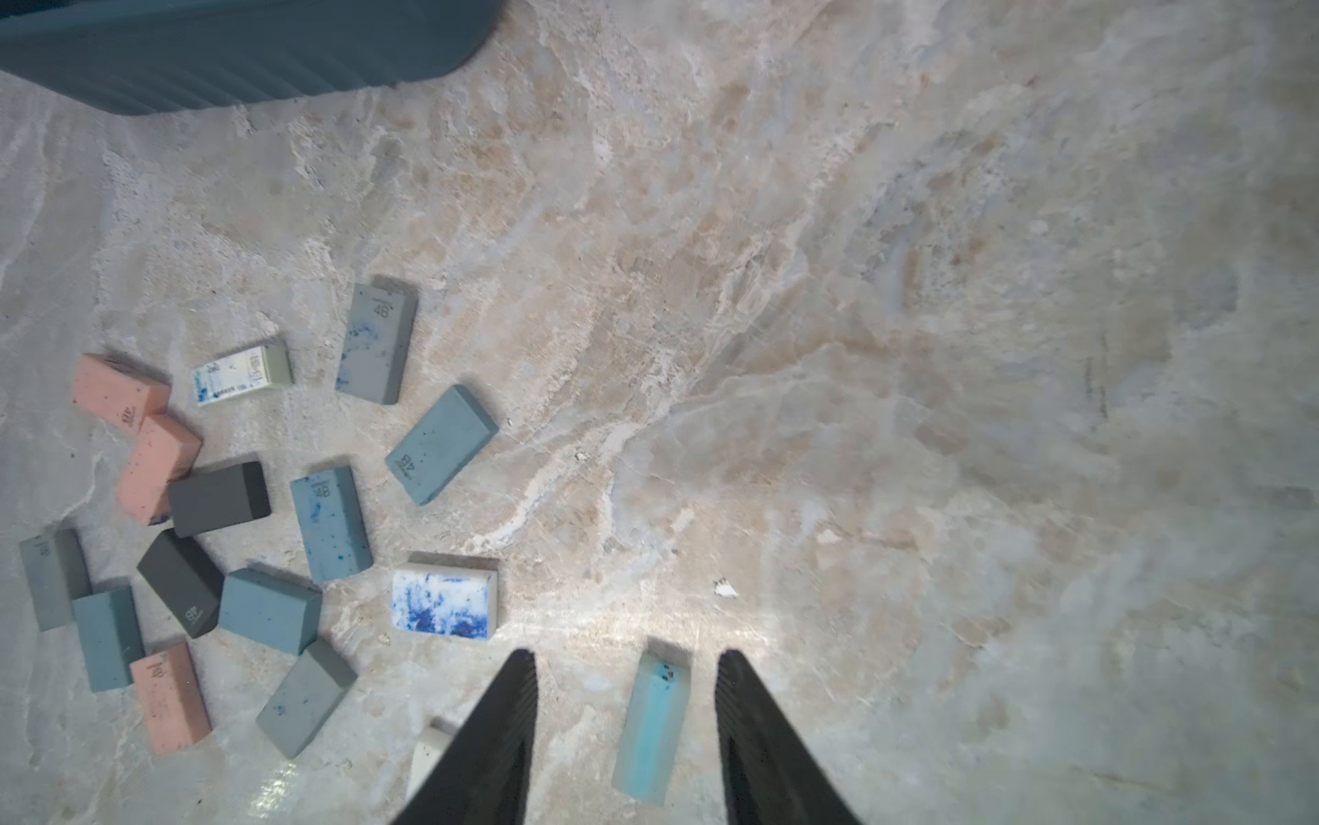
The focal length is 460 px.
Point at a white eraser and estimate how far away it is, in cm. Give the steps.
Pixel: (249, 370)
Endpoints: (193, 384), (288, 362)
Span in the image = √((288 - 193)² + (384 - 362)²) = 98 px
Physical span ≈ 4.5 cm
Distance = focal length · physical span / span in the image = 460 · 4.5 / 98 = 21.1 cm
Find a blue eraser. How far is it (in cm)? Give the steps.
Pixel: (327, 505)
Endpoints: (301, 531), (361, 517)
Span in the image = √((361 - 301)² + (531 - 517)²) = 62 px
Physical span ≈ 2.6 cm
Distance = focal length · physical span / span in the image = 460 · 2.6 / 62 = 19.3 cm
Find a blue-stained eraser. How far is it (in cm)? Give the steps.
Pixel: (268, 608)
Endpoints: (222, 594), (317, 627)
Span in the image = √((317 - 222)² + (627 - 594)²) = 101 px
Physical span ≈ 4.7 cm
Distance = focal length · physical span / span in the image = 460 · 4.7 / 101 = 21.4 cm
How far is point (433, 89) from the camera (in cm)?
19.8
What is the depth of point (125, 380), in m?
0.220
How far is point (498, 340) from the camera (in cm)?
19.5
